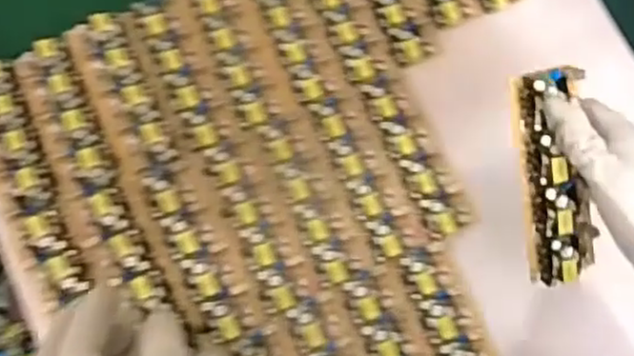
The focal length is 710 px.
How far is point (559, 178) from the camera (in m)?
0.430
